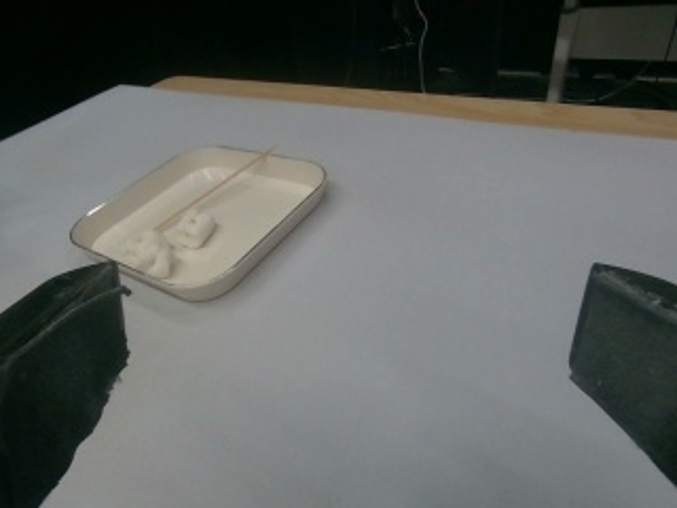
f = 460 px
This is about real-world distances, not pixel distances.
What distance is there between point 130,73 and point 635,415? 147.2 centimeters
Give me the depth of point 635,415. 7.7 centimeters
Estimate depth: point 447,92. 183.5 centimeters
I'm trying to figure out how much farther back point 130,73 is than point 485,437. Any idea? 108.8 centimeters
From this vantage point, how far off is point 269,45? 162.2 centimeters
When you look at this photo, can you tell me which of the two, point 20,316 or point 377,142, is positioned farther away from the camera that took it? point 377,142
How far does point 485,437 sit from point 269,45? 167.7 centimeters
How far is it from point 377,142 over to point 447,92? 158.2 centimeters
